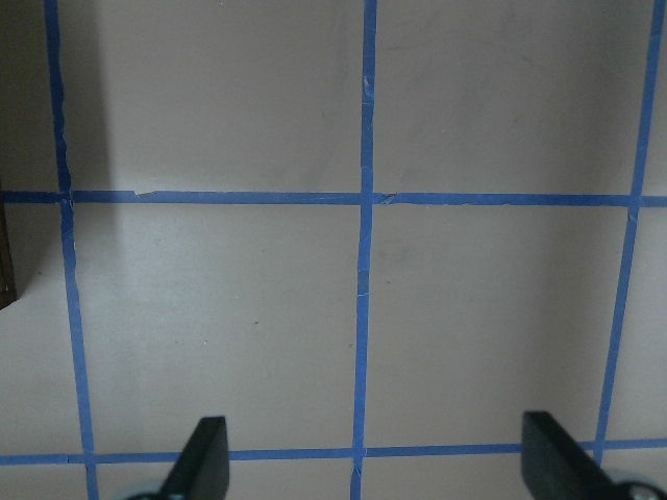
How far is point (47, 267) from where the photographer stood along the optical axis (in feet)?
1.341

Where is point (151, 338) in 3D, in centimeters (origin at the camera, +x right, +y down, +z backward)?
(-16.2, 7.8, -42.8)

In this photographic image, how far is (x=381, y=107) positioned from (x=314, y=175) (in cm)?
7.9

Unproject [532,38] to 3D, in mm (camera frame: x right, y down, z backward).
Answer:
(161, -174, -397)

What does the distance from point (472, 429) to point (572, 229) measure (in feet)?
0.688

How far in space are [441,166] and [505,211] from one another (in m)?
0.071

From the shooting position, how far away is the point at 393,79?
0.397m

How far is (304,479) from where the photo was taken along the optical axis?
46.5cm

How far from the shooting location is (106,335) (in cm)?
42.4

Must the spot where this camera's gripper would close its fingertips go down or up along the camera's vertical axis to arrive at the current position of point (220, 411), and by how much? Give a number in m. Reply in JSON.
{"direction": "down", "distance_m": 0.091}

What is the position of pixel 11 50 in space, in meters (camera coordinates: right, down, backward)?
(-0.251, -0.155, -0.373)

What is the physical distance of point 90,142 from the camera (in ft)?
1.283

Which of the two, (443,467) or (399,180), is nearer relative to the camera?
(399,180)

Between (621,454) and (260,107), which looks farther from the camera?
(621,454)

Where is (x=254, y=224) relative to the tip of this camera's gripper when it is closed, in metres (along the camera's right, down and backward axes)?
(-0.081, -0.079, -0.253)

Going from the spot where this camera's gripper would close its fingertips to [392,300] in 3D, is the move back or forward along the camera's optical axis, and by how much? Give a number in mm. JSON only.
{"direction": "forward", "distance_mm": 275}

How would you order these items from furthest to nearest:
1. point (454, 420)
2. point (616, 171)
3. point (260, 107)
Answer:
point (454, 420)
point (616, 171)
point (260, 107)

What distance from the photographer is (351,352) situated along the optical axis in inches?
17.42

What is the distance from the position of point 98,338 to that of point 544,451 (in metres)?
0.397

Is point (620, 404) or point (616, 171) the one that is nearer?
point (616, 171)

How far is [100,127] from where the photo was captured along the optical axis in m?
0.389

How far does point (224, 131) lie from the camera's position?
1.301ft

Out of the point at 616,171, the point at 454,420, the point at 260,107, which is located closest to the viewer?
the point at 260,107

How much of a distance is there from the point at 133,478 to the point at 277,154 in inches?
12.99

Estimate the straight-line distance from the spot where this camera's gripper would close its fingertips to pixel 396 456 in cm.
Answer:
34.1

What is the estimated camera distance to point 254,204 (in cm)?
41.0

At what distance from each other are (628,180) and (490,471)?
303 millimetres
